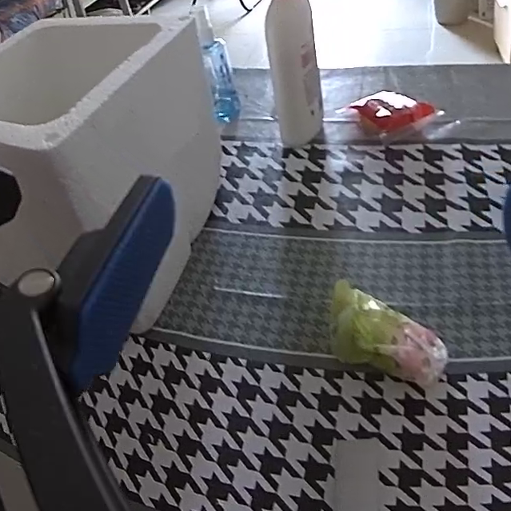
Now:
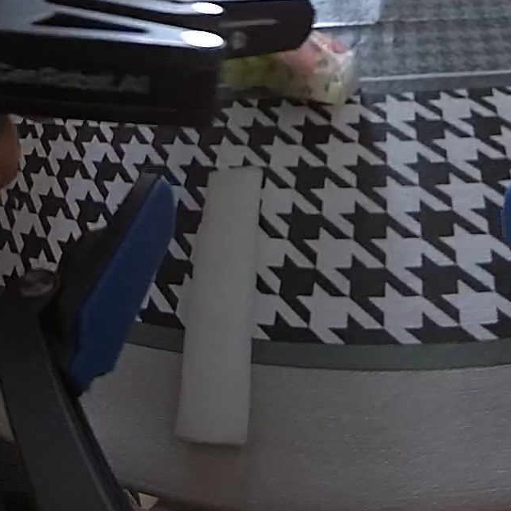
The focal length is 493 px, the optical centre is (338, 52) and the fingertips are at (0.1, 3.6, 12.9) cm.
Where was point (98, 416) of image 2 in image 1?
out of view
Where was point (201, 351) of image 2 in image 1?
out of view
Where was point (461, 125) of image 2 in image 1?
out of view
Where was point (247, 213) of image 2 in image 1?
[368, 471]
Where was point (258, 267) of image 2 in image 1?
[379, 505]
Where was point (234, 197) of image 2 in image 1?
[358, 461]
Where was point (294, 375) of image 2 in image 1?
out of view
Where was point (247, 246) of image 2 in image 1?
[370, 493]
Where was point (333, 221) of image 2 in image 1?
[431, 474]
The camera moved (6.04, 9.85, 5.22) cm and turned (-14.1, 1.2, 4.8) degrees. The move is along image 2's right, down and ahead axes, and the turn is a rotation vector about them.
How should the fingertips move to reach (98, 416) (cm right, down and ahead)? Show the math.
Match in image 1: out of view, so can't triangulate
Depth by eye ~ 11.5 cm
Right of the camera ~ -8.0 cm
Down from the camera ~ 12.1 cm
Offset = (right, down, depth) - fingertips = (-8.0, 12.1, 11.5) - (0.1, 3.6, 12.9) = (-8.1, 8.5, -1.4) cm
Would closing now pinch that exact spot? no
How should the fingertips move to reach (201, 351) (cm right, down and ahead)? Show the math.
Match in image 1: out of view, so can't triangulate
Depth by eye ~ 12.9 cm
Right of the camera ~ -4.3 cm
Down from the camera ~ 9.4 cm
Offset = (right, down, depth) - fingertips = (-4.3, 9.4, 12.9) - (0.1, 3.6, 12.9) = (-4.4, 5.8, 0.0) cm
Would closing now pinch that exact spot? no
